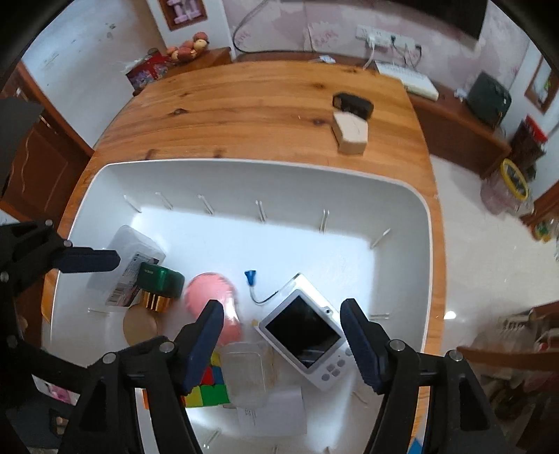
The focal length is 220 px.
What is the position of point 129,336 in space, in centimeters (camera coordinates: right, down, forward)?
(-16.0, 9.3, 16.9)

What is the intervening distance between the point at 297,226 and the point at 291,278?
4.9 cm

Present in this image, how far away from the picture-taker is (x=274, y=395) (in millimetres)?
139

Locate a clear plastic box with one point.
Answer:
[136, 251]

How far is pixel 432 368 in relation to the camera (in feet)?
0.194

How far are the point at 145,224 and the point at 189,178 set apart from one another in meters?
0.104

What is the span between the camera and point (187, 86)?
33.4cm

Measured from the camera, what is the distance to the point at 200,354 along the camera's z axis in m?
0.077

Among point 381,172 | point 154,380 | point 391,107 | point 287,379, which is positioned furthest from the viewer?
point 391,107

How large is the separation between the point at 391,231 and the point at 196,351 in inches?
6.26

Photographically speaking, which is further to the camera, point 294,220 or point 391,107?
point 391,107

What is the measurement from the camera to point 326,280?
0.188 metres

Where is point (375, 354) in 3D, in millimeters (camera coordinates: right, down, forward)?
(35, 40, 68)

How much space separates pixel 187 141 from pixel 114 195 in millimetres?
136

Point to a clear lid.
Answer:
(245, 377)

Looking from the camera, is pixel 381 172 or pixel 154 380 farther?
pixel 381 172

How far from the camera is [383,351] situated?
0.069m

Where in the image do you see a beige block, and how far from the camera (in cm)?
(351, 134), 21.5 cm

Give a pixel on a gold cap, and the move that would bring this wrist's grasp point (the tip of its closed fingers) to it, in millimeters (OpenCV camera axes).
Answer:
(155,301), offset (-116, 13, 37)

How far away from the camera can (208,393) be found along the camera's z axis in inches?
4.79

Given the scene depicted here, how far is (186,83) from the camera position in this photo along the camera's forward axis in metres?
0.340

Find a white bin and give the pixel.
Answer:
(412, 203)

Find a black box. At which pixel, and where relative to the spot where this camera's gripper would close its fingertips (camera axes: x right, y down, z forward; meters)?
(353, 103), offset (0.096, -0.233, 0.107)
